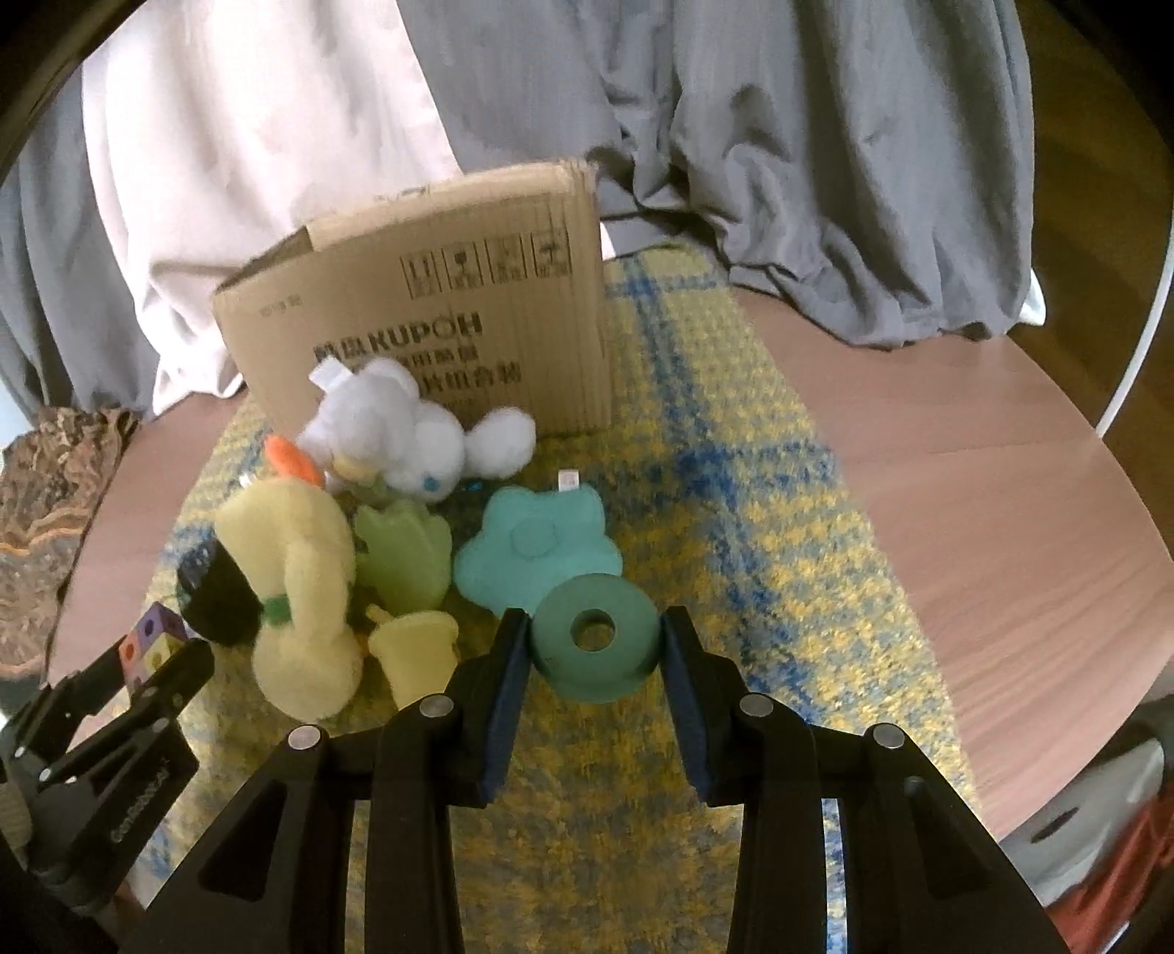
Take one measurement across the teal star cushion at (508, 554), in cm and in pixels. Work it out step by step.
True size ≈ 7.8 cm
Edges: (454, 579), (603, 512)
Size in the image = √((603 − 454)² + (579 − 512)²) = 163 px
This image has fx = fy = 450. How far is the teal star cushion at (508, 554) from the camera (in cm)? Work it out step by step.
Distance = focal length × true size / size in the image = 450 × 7.8 / 163 = 21.5 cm
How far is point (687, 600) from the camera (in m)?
0.21
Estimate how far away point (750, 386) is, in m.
0.31
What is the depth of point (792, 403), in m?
0.29
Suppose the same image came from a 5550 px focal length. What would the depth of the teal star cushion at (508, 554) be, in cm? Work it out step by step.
Distance = focal length × true size / size in the image = 5550 × 7.8 / 163 = 265.6 cm
